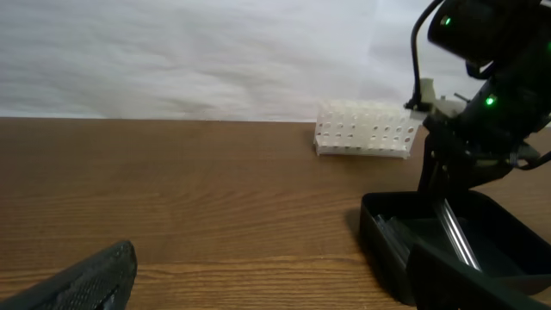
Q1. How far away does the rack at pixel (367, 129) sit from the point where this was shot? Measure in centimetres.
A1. Depth: 50.0 centimetres.

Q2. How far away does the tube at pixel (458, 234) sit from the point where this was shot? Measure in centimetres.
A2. Depth: 31.4 centimetres.

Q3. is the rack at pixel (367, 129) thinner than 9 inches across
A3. yes

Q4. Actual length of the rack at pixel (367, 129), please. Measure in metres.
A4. I make the rack at pixel (367, 129) about 0.182 metres.

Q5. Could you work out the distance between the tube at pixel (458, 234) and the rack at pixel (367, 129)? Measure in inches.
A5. Approximately 9.2 inches.

